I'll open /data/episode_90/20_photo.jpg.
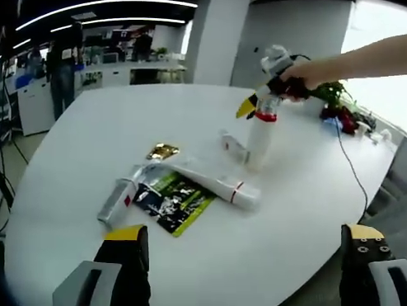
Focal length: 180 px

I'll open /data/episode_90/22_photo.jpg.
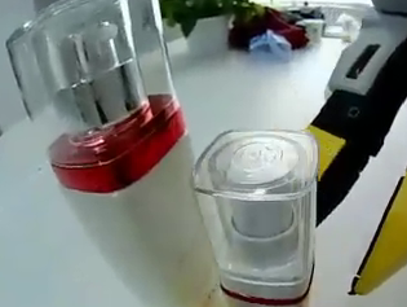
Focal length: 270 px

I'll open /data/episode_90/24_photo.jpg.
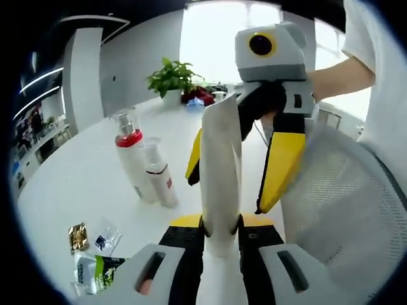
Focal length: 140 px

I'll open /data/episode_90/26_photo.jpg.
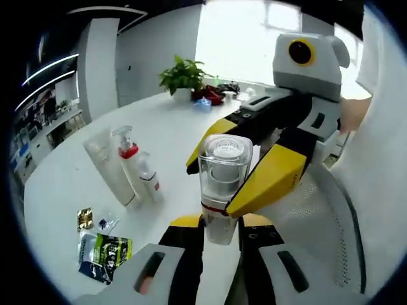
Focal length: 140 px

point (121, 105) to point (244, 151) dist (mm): 3624
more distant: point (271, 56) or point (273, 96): point (271, 56)
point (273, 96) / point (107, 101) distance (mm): 2965
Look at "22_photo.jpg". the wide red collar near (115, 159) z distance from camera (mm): 67
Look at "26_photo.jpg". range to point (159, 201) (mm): 262
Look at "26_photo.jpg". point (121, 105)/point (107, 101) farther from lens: point (121, 105)
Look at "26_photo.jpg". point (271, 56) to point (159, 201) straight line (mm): 2312
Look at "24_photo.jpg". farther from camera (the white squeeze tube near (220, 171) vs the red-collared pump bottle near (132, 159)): red-collared pump bottle
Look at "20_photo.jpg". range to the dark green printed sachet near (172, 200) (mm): 274
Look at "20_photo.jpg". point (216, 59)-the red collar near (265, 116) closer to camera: red collar near (265, 116)
